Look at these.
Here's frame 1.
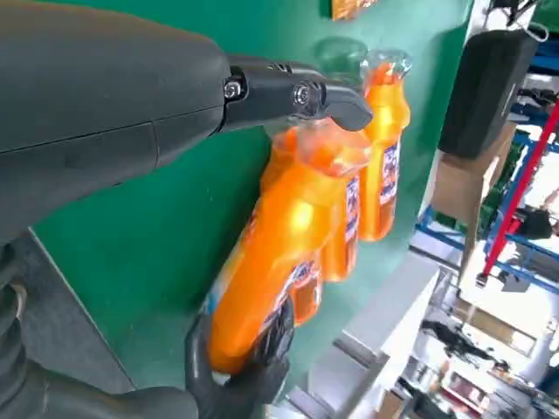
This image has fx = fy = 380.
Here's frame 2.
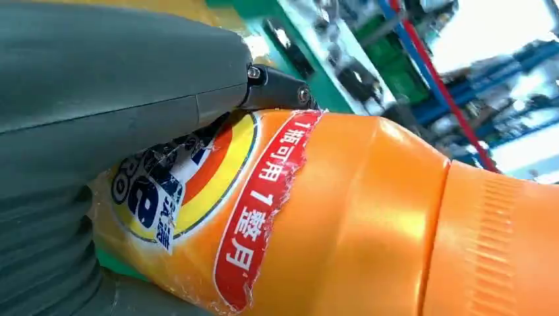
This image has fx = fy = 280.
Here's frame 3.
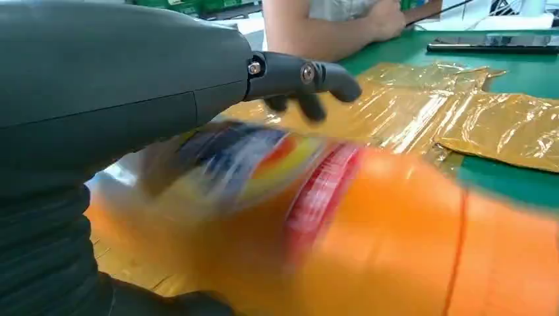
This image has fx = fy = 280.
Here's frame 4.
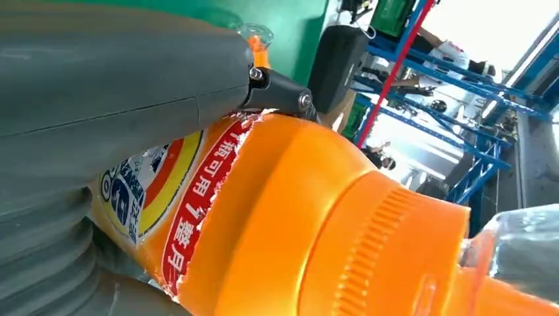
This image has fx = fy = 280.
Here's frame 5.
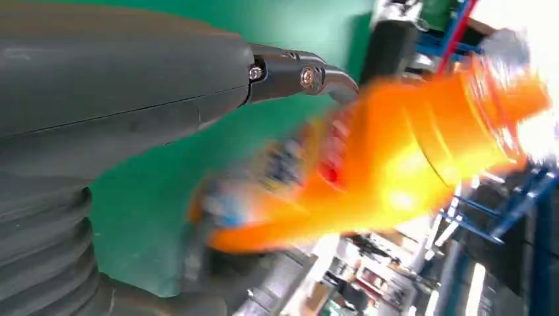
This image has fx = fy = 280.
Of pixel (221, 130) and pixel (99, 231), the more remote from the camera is pixel (221, 130).
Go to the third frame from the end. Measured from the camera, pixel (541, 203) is sixteen centimetres away.
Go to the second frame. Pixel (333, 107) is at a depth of seventy-two centimetres.
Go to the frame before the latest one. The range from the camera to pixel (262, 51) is forty-seven centimetres.
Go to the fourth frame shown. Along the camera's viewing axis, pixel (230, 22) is forty-four centimetres out.
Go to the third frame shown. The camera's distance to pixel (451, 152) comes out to twenty-one centimetres.
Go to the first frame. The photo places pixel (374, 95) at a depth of forty-six centimetres.
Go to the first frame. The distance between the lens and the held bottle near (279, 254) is thirty-five centimetres.
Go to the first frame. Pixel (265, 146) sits thirty-nine centimetres from the camera.
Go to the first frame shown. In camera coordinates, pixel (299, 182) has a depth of thirty-four centimetres.
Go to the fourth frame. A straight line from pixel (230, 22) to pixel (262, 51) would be seven centimetres long.
